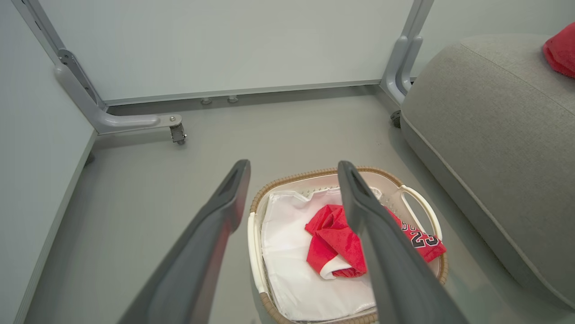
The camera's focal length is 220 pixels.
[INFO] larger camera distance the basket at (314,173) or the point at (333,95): point at (333,95)
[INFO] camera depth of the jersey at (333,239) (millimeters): 373
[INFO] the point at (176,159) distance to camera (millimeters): 605
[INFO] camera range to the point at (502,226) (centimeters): 40
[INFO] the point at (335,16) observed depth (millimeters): 614
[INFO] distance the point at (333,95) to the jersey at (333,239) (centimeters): 62
